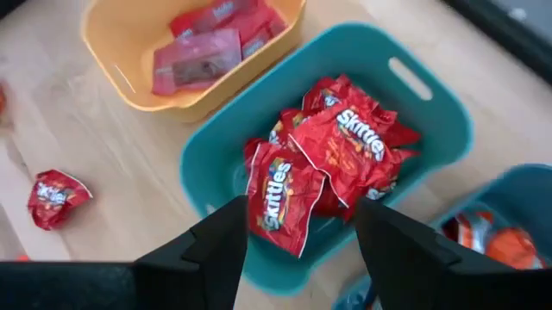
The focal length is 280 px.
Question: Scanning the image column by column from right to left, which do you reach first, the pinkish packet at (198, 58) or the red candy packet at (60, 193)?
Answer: the pinkish packet

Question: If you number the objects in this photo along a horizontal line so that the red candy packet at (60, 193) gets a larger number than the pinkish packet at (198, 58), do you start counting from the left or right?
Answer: right

